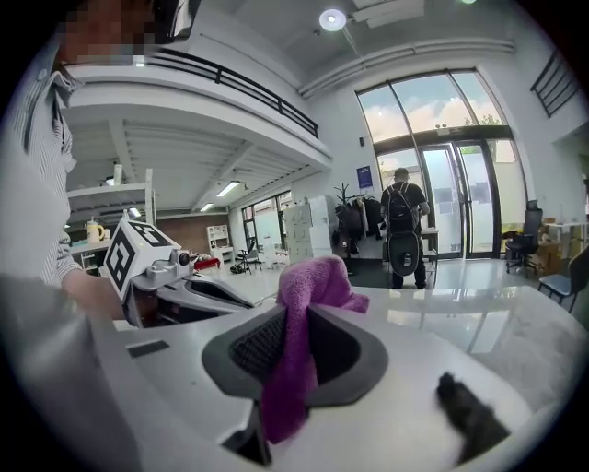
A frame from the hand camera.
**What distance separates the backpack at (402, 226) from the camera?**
1.32 m.

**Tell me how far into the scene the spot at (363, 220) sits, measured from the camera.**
2.50 m.

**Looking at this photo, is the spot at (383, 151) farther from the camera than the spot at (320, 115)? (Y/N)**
N.

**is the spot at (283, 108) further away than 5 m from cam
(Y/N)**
N.

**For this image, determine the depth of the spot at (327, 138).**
3.12 m.

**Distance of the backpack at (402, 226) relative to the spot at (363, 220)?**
1.20 m.

